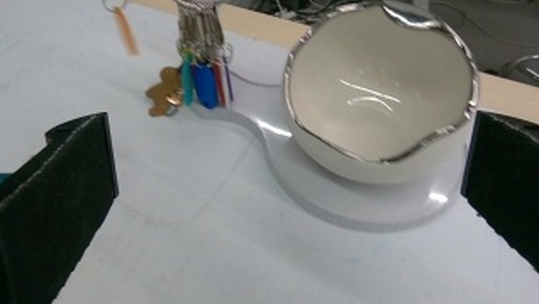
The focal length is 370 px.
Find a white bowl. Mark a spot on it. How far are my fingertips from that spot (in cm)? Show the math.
Where the fingertips would meet: at (278, 133), depth ≈ 11.2 cm
White bowl: at (382, 75), depth ≈ 30.1 cm
Ahead = object depth − fingertip depth = 30.1 − 11.2 = 18.9 cm
Right of the fingertips ≈ 10.0 cm
Down from the fingertips ≈ -3.6 cm
Total distance = √(ahead² + right² + down²) = √(18.9² + 10.0² + (-3.6)²) = 21.7 cm
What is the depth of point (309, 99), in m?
0.289
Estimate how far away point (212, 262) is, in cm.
25.6
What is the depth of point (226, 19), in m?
0.500
